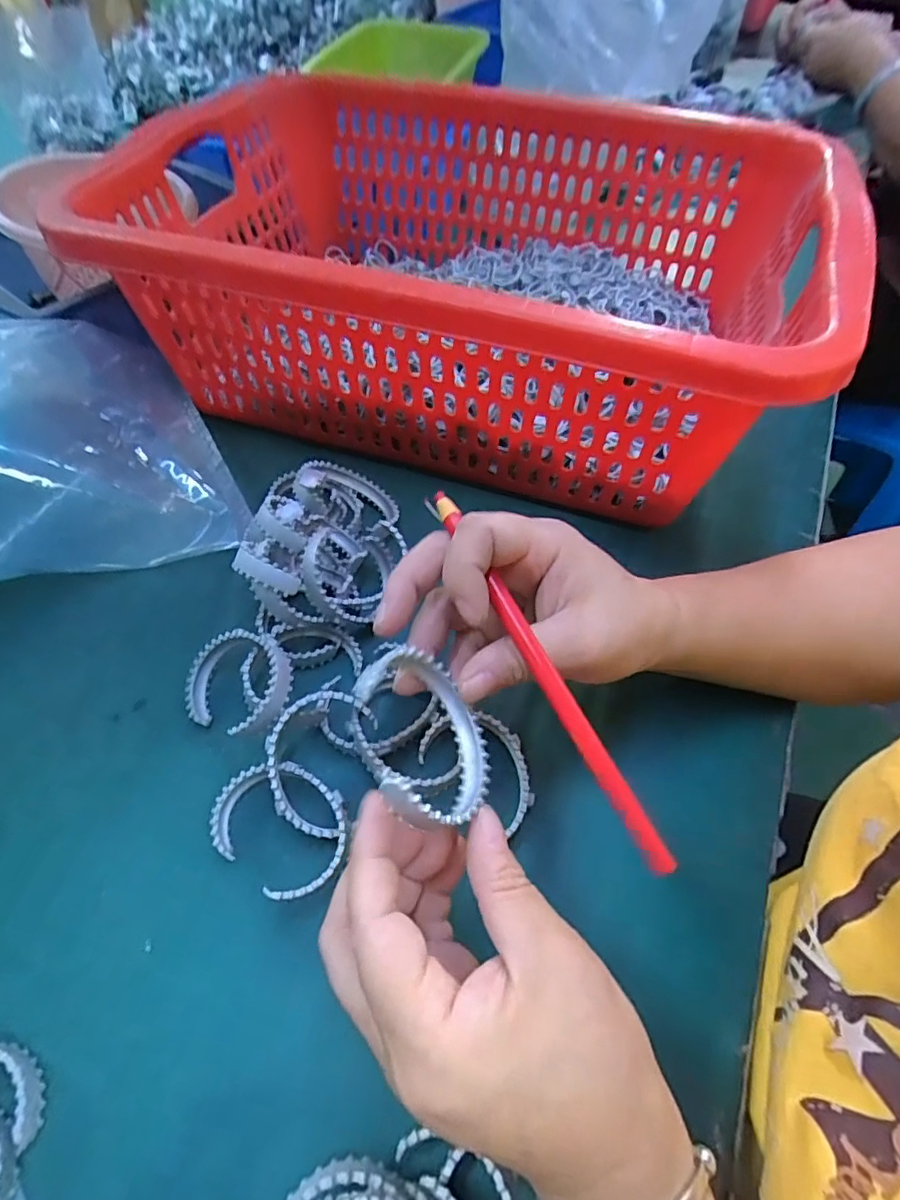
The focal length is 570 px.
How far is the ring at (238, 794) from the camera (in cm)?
27.0
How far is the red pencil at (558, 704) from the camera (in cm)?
22.9
